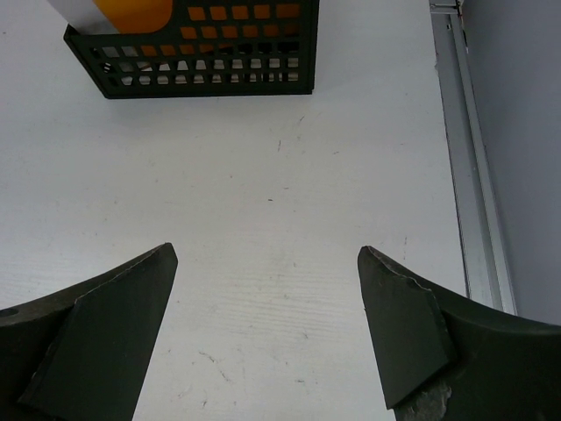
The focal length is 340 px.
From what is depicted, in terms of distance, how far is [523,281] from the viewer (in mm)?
322

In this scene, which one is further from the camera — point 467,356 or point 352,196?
point 352,196

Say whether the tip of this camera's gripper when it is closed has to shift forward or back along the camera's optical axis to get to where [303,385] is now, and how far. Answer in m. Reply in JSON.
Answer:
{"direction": "forward", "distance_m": 0.138}

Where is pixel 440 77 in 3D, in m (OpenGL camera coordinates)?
(0.202, 0.174, -0.430)

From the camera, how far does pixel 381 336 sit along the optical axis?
0.119 meters

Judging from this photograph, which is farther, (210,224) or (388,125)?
(388,125)

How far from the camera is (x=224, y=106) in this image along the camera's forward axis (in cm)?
41.0

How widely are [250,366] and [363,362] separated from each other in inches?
3.83

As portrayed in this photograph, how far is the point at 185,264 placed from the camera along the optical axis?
33.4cm

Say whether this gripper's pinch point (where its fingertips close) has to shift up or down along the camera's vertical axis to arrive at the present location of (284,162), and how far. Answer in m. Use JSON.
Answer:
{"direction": "up", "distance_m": 0.074}

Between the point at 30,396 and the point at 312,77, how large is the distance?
385 mm

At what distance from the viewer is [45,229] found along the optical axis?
35.5cm

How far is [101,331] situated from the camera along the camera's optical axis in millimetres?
89

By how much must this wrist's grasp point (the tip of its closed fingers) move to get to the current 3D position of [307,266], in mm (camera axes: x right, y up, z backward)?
(32, -32, -180)

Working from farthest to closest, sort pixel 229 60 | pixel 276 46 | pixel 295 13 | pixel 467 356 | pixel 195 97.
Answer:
pixel 195 97, pixel 229 60, pixel 276 46, pixel 295 13, pixel 467 356

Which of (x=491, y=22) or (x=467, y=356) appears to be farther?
(x=491, y=22)

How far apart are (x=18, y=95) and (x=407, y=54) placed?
496 millimetres

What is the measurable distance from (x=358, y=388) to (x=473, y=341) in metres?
0.253

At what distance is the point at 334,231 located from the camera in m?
0.342

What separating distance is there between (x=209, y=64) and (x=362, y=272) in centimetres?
32.0

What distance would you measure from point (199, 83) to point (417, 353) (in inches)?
15.43

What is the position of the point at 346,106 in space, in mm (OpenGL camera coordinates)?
(77, 128, -403)

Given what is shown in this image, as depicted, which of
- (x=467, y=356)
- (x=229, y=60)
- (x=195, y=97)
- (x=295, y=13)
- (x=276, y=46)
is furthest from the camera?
(x=195, y=97)

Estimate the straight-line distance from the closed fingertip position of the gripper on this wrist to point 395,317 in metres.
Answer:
0.063

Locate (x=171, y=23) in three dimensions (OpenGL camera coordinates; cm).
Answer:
(-10.7, 18.8, -33.2)

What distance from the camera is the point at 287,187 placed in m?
0.364

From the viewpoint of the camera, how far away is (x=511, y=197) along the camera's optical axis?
0.361m
